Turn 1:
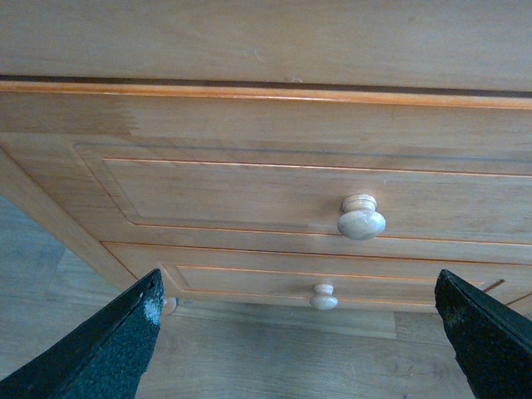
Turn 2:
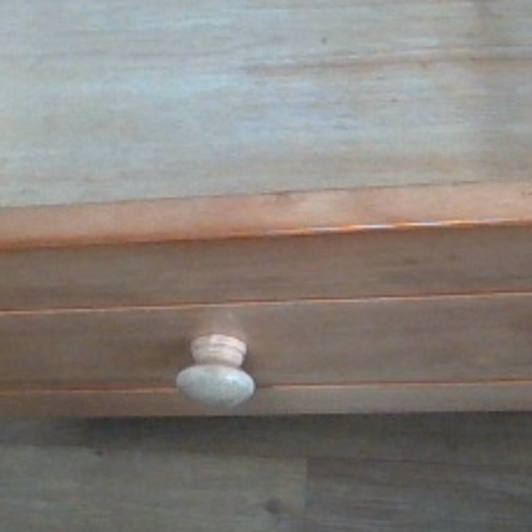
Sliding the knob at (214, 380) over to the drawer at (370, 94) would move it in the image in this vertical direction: up.
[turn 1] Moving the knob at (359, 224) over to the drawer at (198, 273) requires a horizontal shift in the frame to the left.
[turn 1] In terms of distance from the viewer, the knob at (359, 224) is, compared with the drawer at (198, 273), closer.
